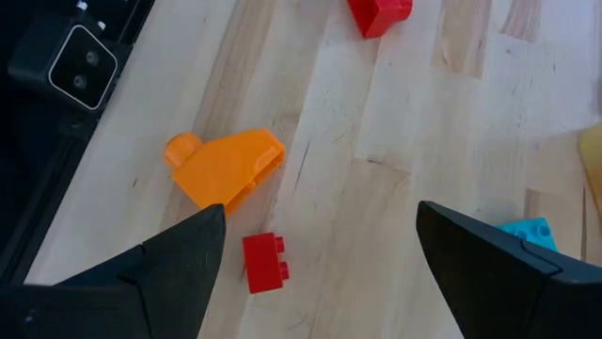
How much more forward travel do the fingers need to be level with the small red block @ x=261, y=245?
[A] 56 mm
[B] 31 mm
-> [A]
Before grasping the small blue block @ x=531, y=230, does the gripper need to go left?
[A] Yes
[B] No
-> [B]
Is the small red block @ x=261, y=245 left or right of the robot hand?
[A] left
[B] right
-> [A]
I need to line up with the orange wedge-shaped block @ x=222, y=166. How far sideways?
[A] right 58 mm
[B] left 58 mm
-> [B]
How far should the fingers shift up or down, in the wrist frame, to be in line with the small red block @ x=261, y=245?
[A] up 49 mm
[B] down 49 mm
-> [B]
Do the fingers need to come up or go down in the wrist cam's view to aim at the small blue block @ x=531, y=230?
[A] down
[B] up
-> [A]
